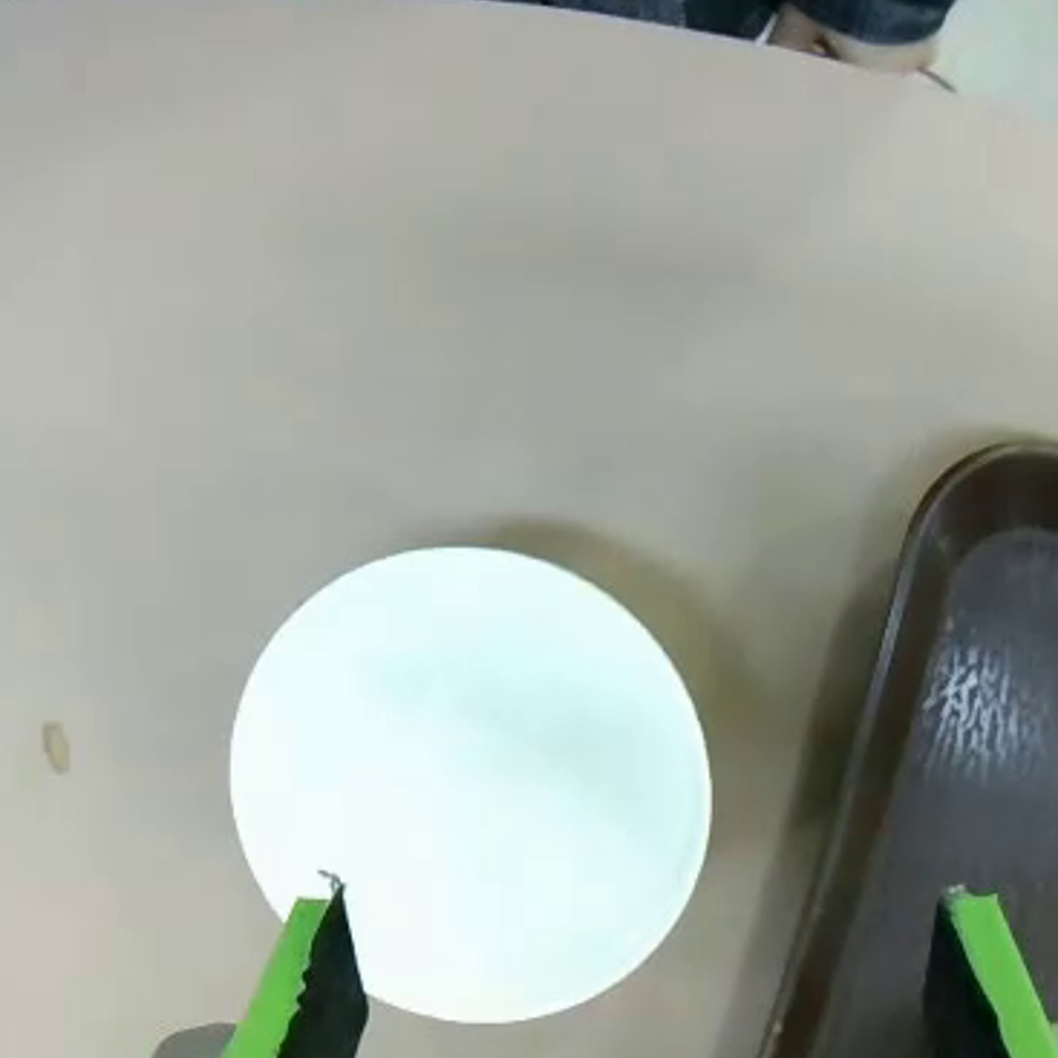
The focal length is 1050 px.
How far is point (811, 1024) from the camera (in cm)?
27.9
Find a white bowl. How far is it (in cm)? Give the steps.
Pixel: (465, 736)
Edge pixels: (288, 618), (659, 943)
Span in pixels = √((659 - 288)² + (943 - 618)²) = 493 px
Physical span ≈ 11.3 cm
Distance = focal length × physical span / span in pixels = 1050 × 11.3 / 493 = 24.1 cm
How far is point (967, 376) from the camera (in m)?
0.26
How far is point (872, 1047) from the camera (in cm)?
28.1
